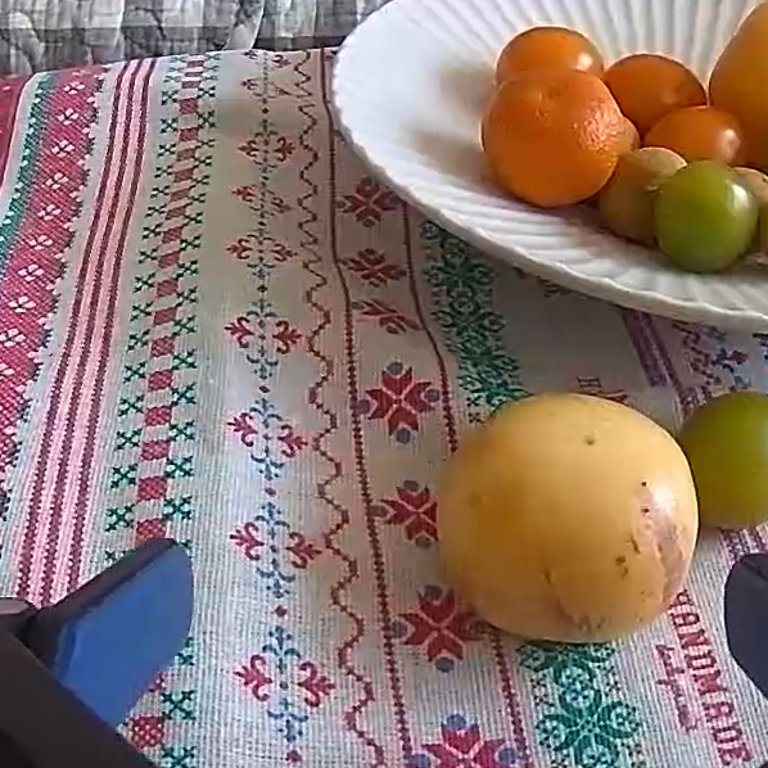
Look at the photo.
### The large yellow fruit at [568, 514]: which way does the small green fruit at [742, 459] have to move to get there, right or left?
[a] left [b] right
a

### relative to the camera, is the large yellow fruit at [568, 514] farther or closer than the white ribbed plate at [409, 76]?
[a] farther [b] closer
b

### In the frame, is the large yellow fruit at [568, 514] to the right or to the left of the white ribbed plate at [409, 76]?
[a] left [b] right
b

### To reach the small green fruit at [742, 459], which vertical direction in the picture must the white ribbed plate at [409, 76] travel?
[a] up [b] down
b

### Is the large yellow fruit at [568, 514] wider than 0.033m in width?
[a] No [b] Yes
b

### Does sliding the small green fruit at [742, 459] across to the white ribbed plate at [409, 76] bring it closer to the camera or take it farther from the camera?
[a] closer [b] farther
b

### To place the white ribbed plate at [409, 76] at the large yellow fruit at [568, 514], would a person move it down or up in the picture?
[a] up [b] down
b

